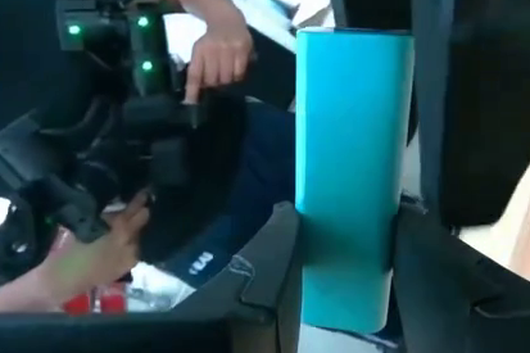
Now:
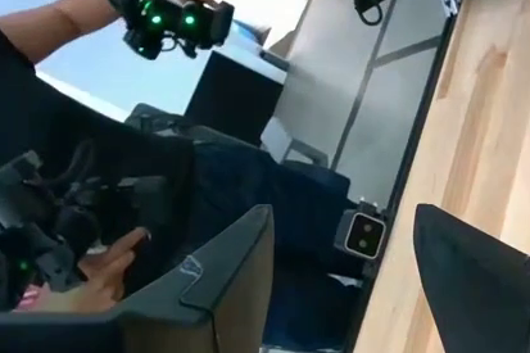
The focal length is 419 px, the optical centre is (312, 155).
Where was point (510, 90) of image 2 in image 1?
out of view
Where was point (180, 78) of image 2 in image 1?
hidden
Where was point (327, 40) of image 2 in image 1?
hidden
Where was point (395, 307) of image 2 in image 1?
hidden
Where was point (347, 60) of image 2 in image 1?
hidden
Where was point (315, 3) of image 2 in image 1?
out of view
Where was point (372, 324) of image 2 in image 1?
hidden
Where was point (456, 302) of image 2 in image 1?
on the gripper
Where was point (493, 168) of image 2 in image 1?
out of view
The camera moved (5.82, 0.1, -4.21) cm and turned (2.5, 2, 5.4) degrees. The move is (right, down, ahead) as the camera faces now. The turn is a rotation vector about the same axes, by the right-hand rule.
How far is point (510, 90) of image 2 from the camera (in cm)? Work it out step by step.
Match in image 1: out of view, so can't triangulate
Depth ≈ 41.5 cm
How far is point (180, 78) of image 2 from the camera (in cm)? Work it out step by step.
Match in image 1: hidden, so can't triangulate
Depth ≈ 359.0 cm
